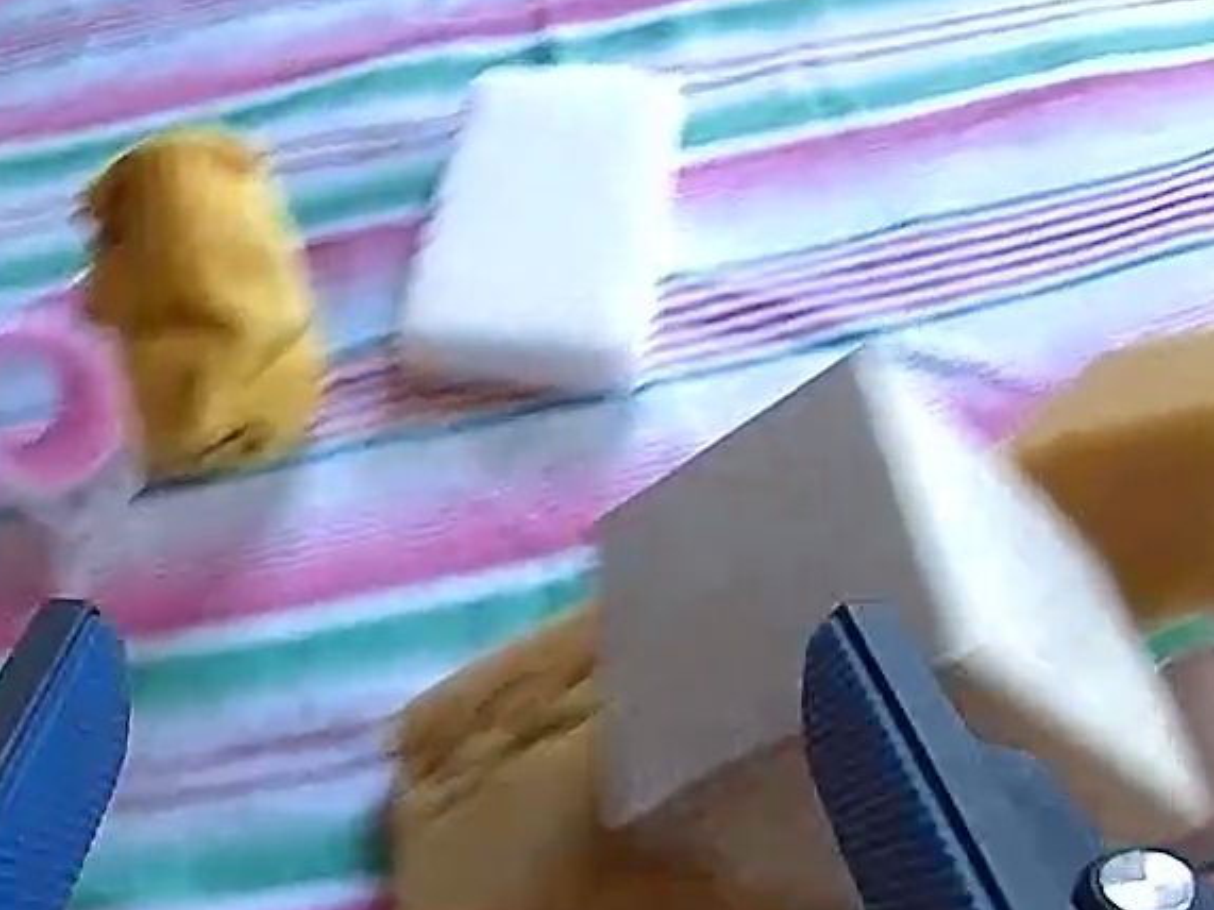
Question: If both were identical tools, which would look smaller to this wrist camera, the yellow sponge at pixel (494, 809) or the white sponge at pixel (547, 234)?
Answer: The white sponge.

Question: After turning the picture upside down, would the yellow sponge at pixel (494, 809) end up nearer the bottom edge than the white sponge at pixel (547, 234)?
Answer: No.

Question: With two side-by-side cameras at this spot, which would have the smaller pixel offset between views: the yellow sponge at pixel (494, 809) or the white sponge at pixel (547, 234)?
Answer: The white sponge.

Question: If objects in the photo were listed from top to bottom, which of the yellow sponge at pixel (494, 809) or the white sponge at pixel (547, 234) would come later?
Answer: The yellow sponge.

